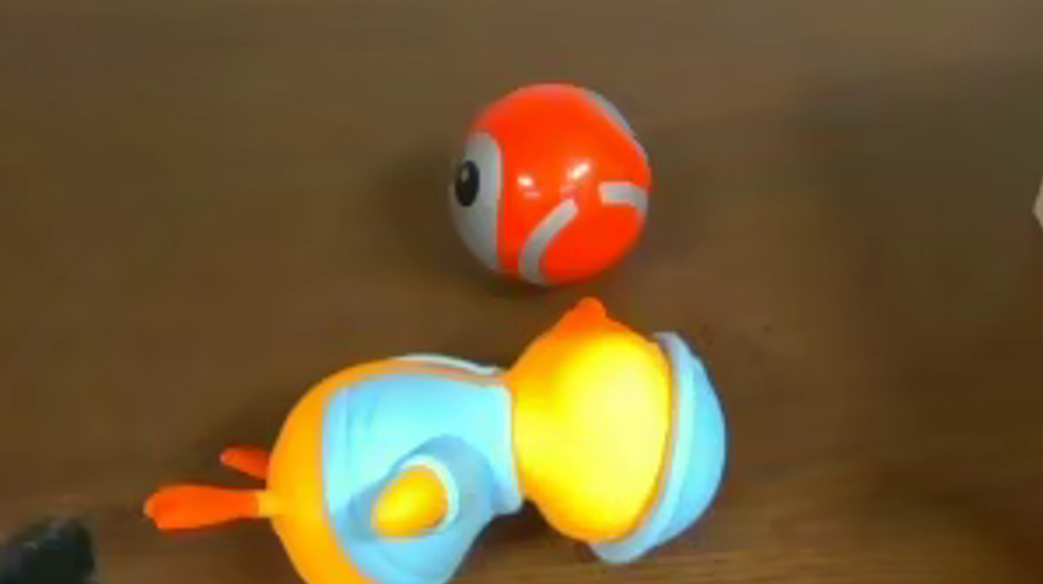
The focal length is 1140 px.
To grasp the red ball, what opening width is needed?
Just about 2.1 inches.
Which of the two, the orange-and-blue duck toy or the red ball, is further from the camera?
the red ball
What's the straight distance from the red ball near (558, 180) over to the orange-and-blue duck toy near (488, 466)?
They're about 3.6 inches apart.
